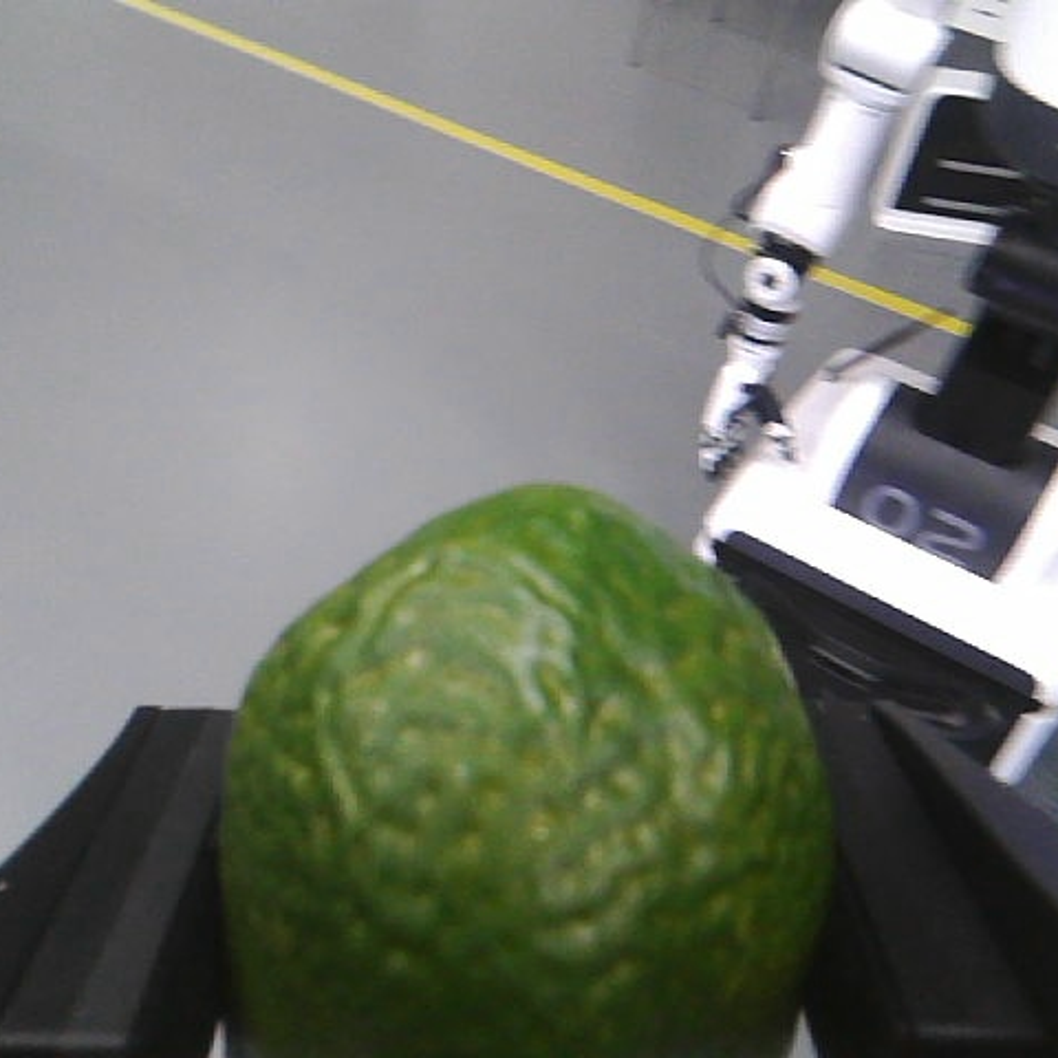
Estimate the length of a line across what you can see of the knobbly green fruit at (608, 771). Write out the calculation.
Real size ≈ 5.3 cm
Endpoints: (228, 771), (821, 771)
Size in the image = 821 - 228 = 593 px
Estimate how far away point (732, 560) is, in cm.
139.4
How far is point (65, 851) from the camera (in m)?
0.093
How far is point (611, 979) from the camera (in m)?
0.083
